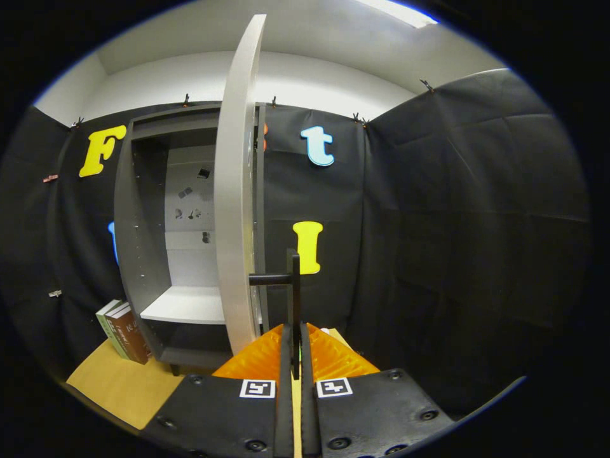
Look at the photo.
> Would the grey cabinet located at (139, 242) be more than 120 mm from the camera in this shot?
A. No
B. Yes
B.
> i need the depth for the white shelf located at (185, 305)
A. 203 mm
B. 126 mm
A.
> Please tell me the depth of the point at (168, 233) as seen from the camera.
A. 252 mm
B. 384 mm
A.
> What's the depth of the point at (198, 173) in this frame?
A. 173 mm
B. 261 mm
B.
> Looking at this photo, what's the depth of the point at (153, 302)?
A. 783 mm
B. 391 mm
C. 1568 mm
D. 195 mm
D.
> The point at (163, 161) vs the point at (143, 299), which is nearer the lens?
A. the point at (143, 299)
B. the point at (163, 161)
A.
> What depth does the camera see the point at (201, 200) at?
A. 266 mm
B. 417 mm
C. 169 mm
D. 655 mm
A.
